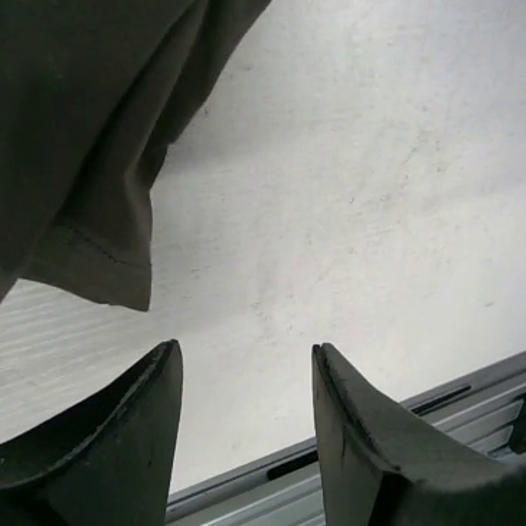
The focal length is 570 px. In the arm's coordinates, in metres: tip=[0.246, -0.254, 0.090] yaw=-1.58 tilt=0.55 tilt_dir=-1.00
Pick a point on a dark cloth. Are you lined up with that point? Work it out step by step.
Dark cloth: pixel (6, 85)
Where the gripper would land: (160, 229)
Error right in the picture ≈ -0.041 m
Error up in the picture ≈ 0.060 m
Picture right, in the arm's axes = (cos(yaw), sin(yaw)) = (cos(-1.58), sin(-1.58)) = (-0.009, -1.000)
Picture up, in the arm's axes = (-sin(yaw), cos(yaw)) = (1.000, -0.009)
Move = error right × picture right + error up × picture up = -0.041 × (-0.009, -1.000) + 0.060 × (1.000, -0.009) = (0.060, 0.040) m
Target = tip + move = (0.246, -0.254) + (0.060, 0.040) = (0.306, -0.214) m
Distance to move = √(0.060² + 0.040²) = 0.072 m
Lined up (within 0.02 m)? 0.072 ≥ 0.02, so no
